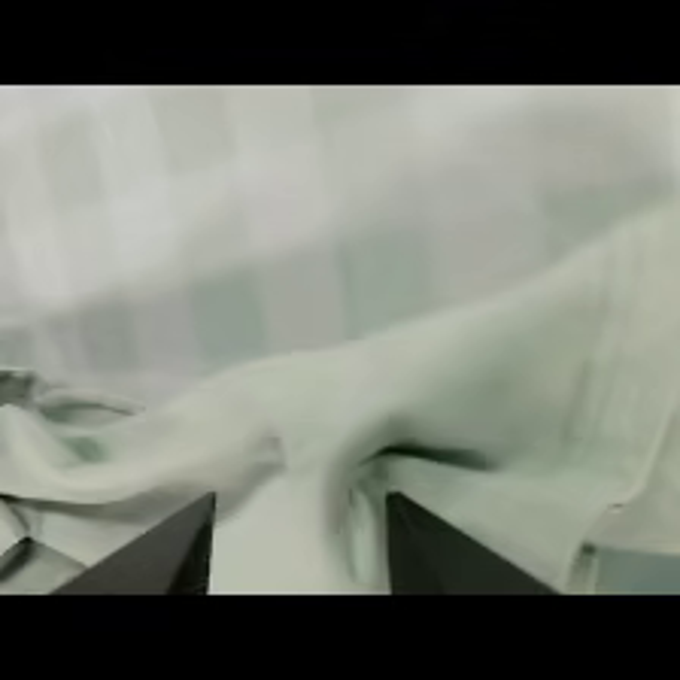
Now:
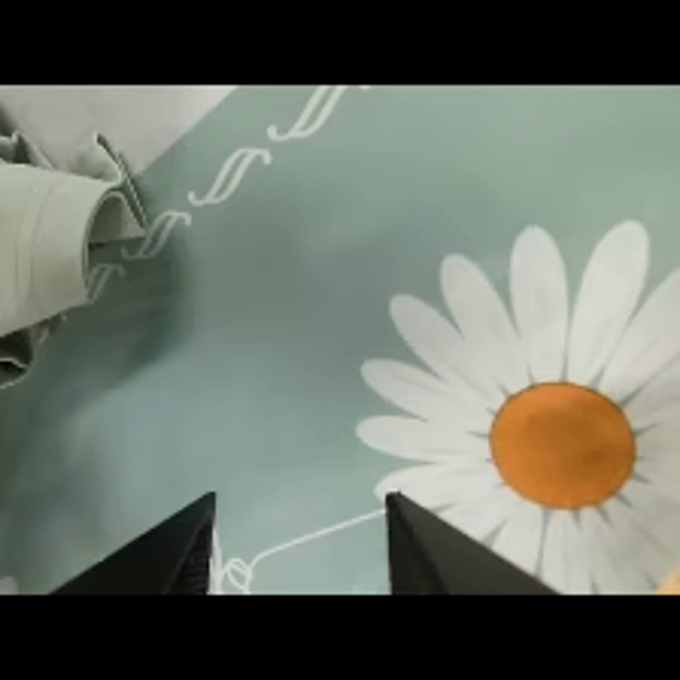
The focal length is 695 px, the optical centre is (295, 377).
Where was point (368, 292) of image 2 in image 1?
out of view
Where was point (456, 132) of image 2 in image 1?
out of view
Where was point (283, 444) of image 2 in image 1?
out of view
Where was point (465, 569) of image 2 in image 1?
on the gripper
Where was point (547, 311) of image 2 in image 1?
out of view
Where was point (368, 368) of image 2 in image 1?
out of view
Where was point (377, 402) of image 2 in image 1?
out of view
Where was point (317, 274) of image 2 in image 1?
out of view
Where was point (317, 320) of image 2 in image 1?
out of view
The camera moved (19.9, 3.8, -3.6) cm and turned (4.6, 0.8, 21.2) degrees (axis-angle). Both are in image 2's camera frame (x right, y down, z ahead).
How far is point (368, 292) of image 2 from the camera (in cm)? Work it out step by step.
Same point in image 1: out of view, so can't triangulate
Estimated depth ≈ 21.5 cm
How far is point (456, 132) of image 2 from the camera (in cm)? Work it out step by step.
Same point in image 1: out of view, so can't triangulate
Estimated depth ≈ 18.8 cm
